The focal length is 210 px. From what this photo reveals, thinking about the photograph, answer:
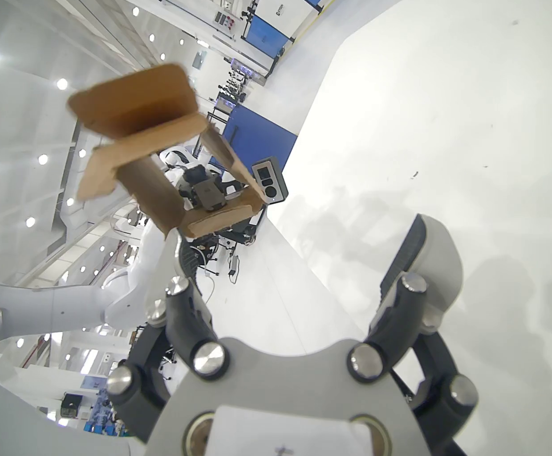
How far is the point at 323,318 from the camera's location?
4.460ft

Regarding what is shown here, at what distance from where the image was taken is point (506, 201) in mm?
174

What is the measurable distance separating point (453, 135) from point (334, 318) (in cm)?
125.3

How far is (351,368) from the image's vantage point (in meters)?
0.06

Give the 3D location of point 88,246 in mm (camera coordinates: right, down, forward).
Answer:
(-4825, 498, 5535)

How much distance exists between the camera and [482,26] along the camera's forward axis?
0.755ft

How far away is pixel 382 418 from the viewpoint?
0.159 feet

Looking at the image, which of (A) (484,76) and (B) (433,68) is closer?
(A) (484,76)

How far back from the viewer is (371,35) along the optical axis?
472 millimetres

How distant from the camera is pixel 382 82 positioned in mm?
384

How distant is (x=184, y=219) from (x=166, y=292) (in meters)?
0.13

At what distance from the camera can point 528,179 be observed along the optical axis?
163 millimetres

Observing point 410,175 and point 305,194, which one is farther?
point 305,194

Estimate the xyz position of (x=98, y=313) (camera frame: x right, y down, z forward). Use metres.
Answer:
(-0.380, 0.184, 0.462)

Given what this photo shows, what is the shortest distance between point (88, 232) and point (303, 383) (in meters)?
7.45

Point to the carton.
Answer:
(146, 122)

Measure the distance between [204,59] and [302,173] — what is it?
695.0cm

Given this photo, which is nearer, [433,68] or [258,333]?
[433,68]
